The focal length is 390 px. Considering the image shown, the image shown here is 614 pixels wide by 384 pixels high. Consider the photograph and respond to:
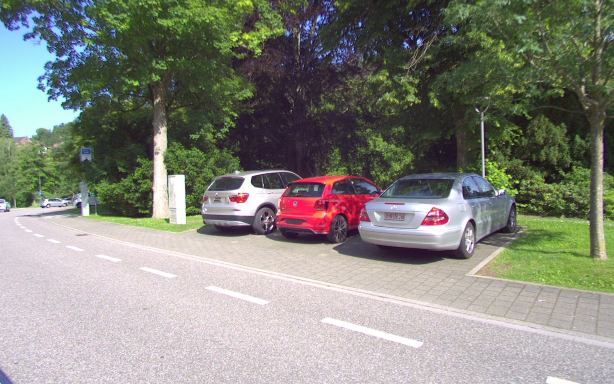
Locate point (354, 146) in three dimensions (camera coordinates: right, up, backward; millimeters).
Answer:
(4166, 3891, -34355)

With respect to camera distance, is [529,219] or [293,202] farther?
[529,219]

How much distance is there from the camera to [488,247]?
25.0 ft

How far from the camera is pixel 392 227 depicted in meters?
6.59

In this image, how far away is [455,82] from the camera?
21.3ft

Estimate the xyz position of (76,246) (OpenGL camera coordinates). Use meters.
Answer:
(-5.89, -1.35, -9.89)

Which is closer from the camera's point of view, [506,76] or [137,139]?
[506,76]

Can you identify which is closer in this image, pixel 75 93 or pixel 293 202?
pixel 293 202

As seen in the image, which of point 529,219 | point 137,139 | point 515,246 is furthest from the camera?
point 137,139

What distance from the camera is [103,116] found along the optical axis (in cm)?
2289

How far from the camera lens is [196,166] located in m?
17.5

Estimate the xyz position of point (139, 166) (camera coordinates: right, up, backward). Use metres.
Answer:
(-7.90, 1.18, -18.24)

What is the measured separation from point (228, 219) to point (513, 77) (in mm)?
6873

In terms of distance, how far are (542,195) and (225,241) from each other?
13.1 m

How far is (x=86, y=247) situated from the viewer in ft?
31.7

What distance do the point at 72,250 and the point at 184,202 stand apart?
4.21 metres

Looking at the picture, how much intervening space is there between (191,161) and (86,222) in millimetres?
5340

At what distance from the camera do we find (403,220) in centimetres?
639

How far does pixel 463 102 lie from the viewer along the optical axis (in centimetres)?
1623

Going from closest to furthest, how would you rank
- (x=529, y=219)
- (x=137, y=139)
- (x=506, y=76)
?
(x=506, y=76)
(x=529, y=219)
(x=137, y=139)

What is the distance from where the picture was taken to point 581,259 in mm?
5977

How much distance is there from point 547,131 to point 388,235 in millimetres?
15609

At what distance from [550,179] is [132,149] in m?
20.2
